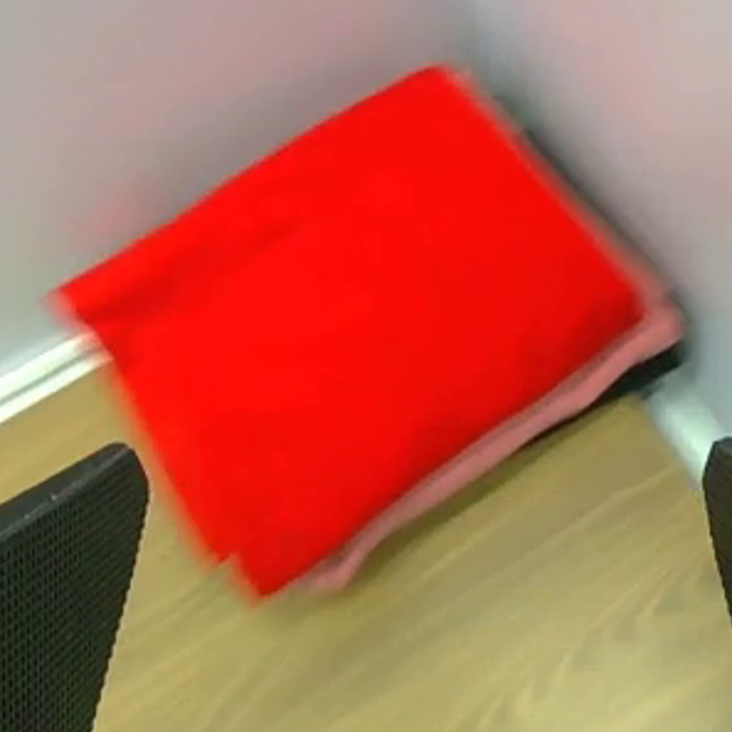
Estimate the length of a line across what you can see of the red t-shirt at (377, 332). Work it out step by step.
Physical span ≈ 20.0 cm
Edges: (266, 156), (472, 481)
Apparent span = √((472 - 266)² + (481 - 156)²) = 385 px
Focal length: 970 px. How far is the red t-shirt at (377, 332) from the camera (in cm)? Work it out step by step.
Depth = focal length × physical span / apparent span = 970 × 20.0 / 385 = 50.4 cm
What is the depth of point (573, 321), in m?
0.465
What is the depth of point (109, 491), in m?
0.135
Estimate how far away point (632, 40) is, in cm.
40.4
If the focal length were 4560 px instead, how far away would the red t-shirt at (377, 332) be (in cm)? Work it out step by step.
Depth = focal length × physical span / apparent span = 4560 × 20.0 / 385 = 236.9 cm
